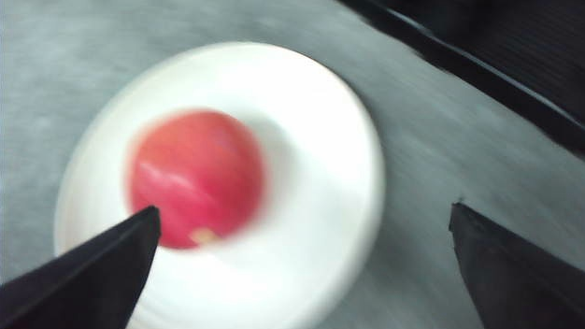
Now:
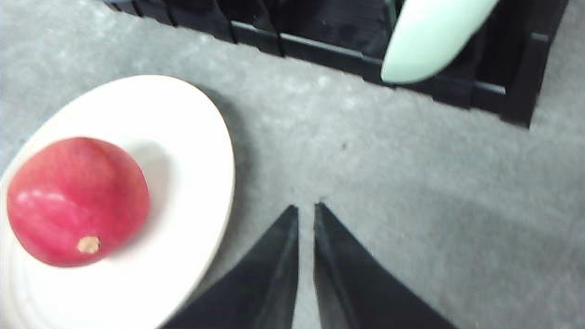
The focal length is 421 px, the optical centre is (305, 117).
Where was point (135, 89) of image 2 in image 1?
[267, 57]
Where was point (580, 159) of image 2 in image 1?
out of view
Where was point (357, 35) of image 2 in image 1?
[544, 74]
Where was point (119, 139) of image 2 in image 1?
[235, 104]
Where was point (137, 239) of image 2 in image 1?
[244, 227]
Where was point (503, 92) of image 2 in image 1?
out of view
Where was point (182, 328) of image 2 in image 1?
on the gripper
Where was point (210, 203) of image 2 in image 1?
[335, 219]
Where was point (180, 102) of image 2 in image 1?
[318, 89]
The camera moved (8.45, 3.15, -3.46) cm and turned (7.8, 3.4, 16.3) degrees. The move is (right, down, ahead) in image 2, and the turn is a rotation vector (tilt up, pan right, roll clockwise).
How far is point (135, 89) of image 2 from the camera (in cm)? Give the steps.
Same point in image 1: (267, 57)
Lens distortion: small
With the camera's turn undone = (267, 57) rotated by (-7.8, -3.4, -16.3) degrees = (235, 130)
Parallax in x = 235 - 135 = 100 px
Pixels from centre = 235 - 305 = -70 px
Depth = (focal length * move right - pixels from centre * move ahead) / parallax = (421 * 8.45 - (-70) * (-3.46)) / 100 = (3557.45 - 242.2) / 100 = 3315.25 / 100 = 33.2 cm
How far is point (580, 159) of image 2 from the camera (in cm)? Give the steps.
Same point in image 1: out of view, so can't triangulate
Depth by eye: about 22.3 cm
